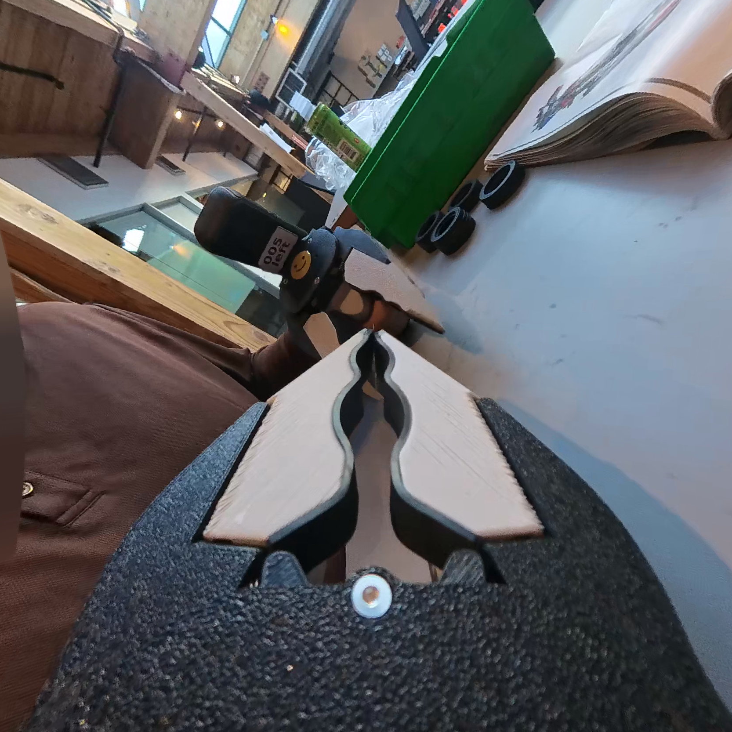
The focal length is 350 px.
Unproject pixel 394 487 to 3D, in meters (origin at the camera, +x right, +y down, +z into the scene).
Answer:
(0.006, 0.025, 0.072)

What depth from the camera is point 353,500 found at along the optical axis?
7.7 cm

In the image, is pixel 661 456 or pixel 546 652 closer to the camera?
pixel 546 652

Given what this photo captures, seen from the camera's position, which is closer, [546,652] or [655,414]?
[546,652]

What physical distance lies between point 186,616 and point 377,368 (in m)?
0.093

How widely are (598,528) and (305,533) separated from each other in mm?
54

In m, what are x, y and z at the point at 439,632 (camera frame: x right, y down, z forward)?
(0.010, 0.036, 0.047)

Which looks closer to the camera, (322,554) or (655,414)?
(322,554)

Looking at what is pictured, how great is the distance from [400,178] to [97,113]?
5743 mm

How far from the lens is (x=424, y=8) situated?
4.682 meters

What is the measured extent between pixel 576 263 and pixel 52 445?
39.5 centimetres

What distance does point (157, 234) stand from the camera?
4.098 meters

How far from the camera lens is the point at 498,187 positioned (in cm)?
31.8

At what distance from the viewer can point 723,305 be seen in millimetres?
131

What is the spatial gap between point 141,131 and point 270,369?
584.5 centimetres

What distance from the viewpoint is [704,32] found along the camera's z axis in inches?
6.46

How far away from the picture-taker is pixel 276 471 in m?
0.076

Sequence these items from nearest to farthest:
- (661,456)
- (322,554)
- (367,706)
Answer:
(367,706) < (322,554) < (661,456)

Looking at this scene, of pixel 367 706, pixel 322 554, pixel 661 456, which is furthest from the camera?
pixel 661 456

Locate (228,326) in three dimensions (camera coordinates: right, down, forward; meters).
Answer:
(-0.393, -0.114, 1.020)

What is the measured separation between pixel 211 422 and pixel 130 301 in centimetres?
71.3

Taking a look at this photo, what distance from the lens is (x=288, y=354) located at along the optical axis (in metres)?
0.446

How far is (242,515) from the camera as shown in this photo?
6.7cm
